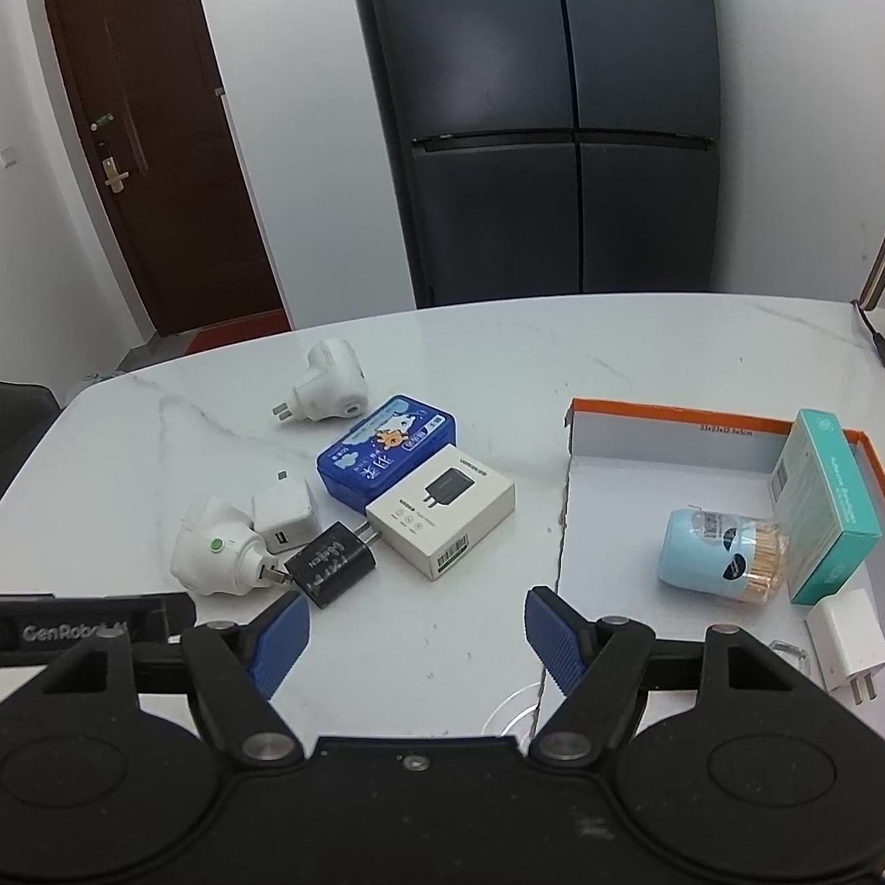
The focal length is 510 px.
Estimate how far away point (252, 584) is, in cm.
29.3
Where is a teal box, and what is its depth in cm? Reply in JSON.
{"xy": [826, 504], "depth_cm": 20.9}
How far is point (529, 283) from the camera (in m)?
1.275
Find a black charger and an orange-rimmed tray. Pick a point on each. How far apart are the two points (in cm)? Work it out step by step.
Black charger: at (332, 562), depth ≈ 29.8 cm
Orange-rimmed tray: at (686, 412), depth ≈ 30.2 cm
Gap in the image plane ≈ 24.6 cm
Depth gap = 30.2 − 29.8 = 0.4 cm
Total distance = √(gap in the image plane² + depth gap²) = √(24.6² + 0.4²) = 24.6 cm
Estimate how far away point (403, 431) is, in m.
0.353
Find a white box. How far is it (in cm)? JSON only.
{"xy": [441, 508], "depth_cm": 30.7}
